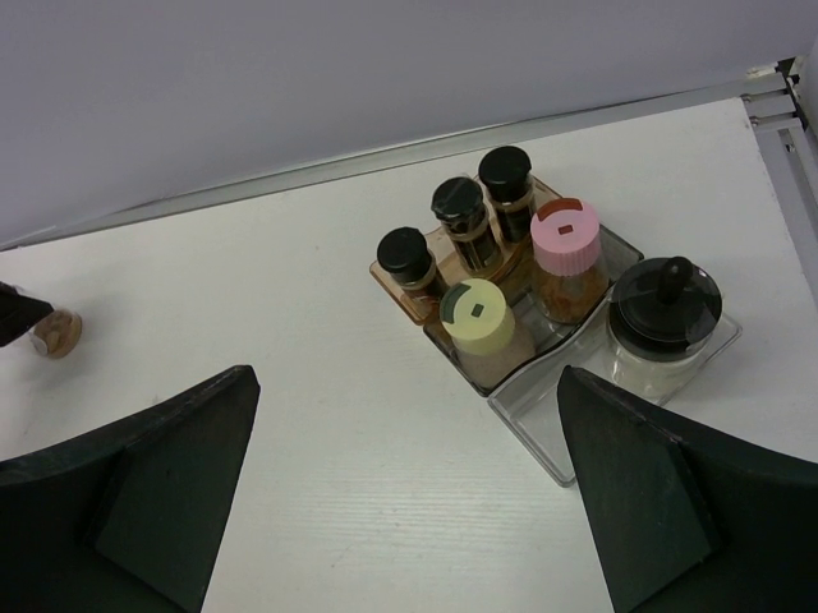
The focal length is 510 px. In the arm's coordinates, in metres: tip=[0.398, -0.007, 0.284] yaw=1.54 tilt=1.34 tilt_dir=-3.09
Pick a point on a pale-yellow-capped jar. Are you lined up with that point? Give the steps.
Pale-yellow-capped jar: at (477, 317)
Where the gripper would land if lowered straight down: (524, 489)
Gap right in the image ≈ -0.008 m
Gap up in the image ≈ 0.099 m
Image right, in the arm's axes = (cos(yaw), sin(yaw)) = (cos(1.54), sin(1.54)) = (0.031, 1.000)
Image up, in the arm's axes = (-sin(yaw), cos(yaw)) = (-1.000, 0.031)
Move = gap right × image right + gap up × image up = -0.008 × (0.031, 1.000) + 0.099 × (-1.000, 0.031) = (-0.099, -0.005) m
Target = tip + move = (0.398, -0.007) + (-0.099, -0.005) = (0.299, -0.012) m
Length of the move = √((-0.099)² + (-0.005)²) = 0.099 m
Lined up (within 0.02 m)? 0.099 ≥ 0.02, so no
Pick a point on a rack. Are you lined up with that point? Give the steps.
Rack: at (548, 428)
Where the gripper would land if lowered straight down: (524, 489)
Gap right in the image ≈ 0.025 m
Gap up in the image ≈ 0.046 m
Image right, in the arm's axes = (cos(yaw), sin(yaw)) = (cos(1.54), sin(1.54)) = (0.031, 1.000)
Image up, in the arm's axes = (-sin(yaw), cos(yaw)) = (-1.000, 0.031)
Move = gap right × image right + gap up × image up = 0.025 × (0.031, 1.000) + 0.046 × (-1.000, 0.031) = (-0.045, 0.026) m
Target = tip + move = (0.398, -0.007) + (-0.045, 0.026) = (0.353, 0.019) m
Length of the move = √((-0.045)² + 0.026²) = 0.052 m
Lined up (within 0.02 m)? 0.052 ≥ 0.02, so no
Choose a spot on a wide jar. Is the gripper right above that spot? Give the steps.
Wide jar: at (666, 307)
Where the gripper would land if lowered straight down: (524, 489)
Gap right in the image ≈ 0.106 m
Gap up in the image ≈ 0.085 m
Image right, in the arm's axes = (cos(yaw), sin(yaw)) = (cos(1.54), sin(1.54)) = (0.031, 1.000)
Image up, in the arm's axes = (-sin(yaw), cos(yaw)) = (-1.000, 0.031)
Move = gap right × image right + gap up × image up = 0.106 × (0.031, 1.000) + 0.085 × (-1.000, 0.031) = (-0.082, 0.109) m
Target = tip + move = (0.398, -0.007) + (-0.082, 0.109) = (0.316, 0.102) m
Length of the move = √((-0.082)² + 0.109²) = 0.136 m
Lined up (within 0.02 m)? 0.136 ≥ 0.02, so no
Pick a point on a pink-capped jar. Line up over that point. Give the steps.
Pink-capped jar: at (564, 234)
Where the gripper would land if lowered straight down: (524, 489)
Gap right in the image ≈ 0.056 m
Gap up in the image ≈ 0.152 m
Image right, in the arm's axes = (cos(yaw), sin(yaw)) = (cos(1.54), sin(1.54)) = (0.031, 1.000)
Image up, in the arm's axes = (-sin(yaw), cos(yaw)) = (-1.000, 0.031)
Move = gap right × image right + gap up × image up = 0.056 × (0.031, 1.000) + 0.152 × (-1.000, 0.031) = (-0.150, 0.061) m
Target = tip + move = (0.398, -0.007) + (-0.150, 0.061) = (0.248, 0.054) m
Length of the move = √((-0.150)² + 0.061²) = 0.162 m
Lined up before the move (within 0.02 m)? 0.162 ≥ 0.02, so no
